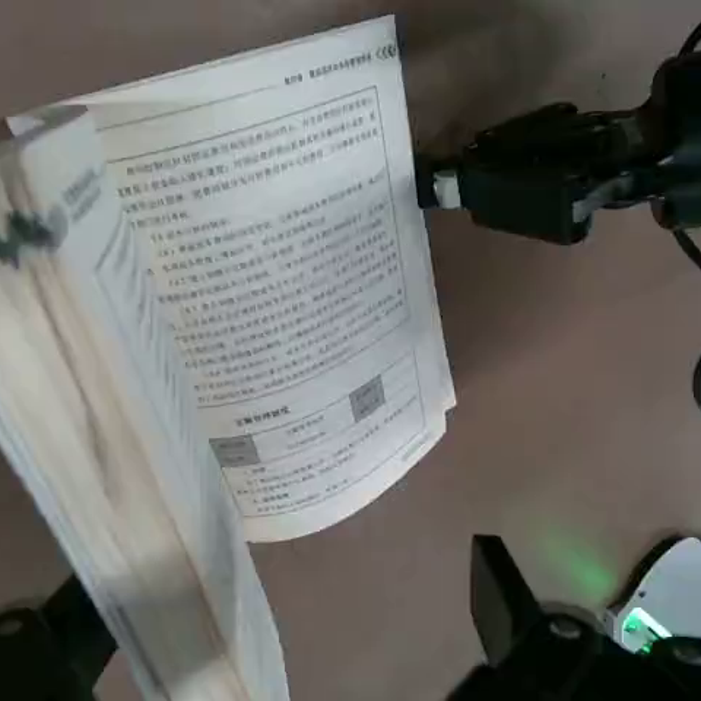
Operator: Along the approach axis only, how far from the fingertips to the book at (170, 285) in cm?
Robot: Roughly 8.9 centimeters.
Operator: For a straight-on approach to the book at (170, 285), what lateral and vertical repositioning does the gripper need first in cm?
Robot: The offset is 6.4 centimeters to the left and 7.0 centimeters up.
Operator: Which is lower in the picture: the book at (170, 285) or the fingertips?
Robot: The fingertips are lower in the picture.
